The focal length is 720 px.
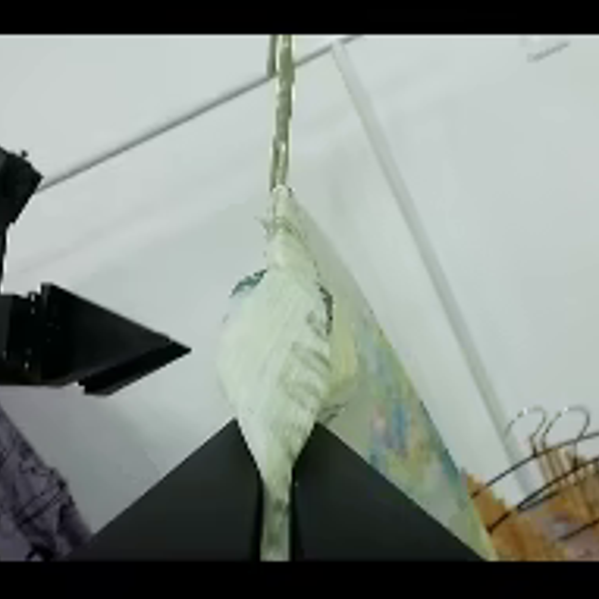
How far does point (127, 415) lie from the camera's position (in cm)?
116.6

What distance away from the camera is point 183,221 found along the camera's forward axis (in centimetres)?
114.7

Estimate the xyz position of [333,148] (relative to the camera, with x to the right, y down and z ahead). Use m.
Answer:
(0.054, -0.238, 1.157)

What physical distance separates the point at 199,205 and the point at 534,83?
0.542m

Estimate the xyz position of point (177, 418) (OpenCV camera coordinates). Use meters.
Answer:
(-0.200, 0.195, 1.162)

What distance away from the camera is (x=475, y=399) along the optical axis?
1.163 metres

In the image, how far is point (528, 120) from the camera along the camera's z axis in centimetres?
112.4

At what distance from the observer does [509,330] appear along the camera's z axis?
1.145 meters

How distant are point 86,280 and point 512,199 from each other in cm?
68.5

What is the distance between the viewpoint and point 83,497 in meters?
1.177

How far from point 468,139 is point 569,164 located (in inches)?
6.04

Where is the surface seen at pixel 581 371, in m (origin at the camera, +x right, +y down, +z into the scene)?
(0.438, 0.113, 1.135)

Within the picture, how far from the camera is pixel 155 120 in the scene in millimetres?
1140

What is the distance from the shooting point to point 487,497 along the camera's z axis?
3.248 feet

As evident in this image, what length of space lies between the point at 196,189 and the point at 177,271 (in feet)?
0.435

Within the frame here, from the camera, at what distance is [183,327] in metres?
1.154

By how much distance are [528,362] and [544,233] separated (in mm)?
201

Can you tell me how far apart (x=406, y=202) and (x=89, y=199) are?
0.503 metres
